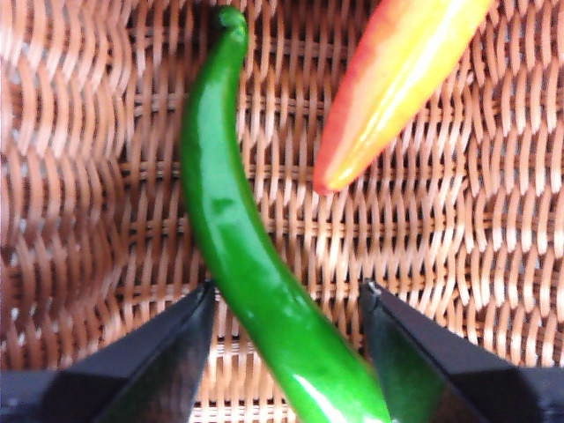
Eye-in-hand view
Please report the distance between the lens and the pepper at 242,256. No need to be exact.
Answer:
12 cm
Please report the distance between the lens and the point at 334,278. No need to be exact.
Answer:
15 cm
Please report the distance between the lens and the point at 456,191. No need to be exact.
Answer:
16 cm
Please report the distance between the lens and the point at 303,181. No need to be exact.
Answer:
15 cm
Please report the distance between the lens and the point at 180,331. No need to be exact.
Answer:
9 cm
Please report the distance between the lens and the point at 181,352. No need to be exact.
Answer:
9 cm
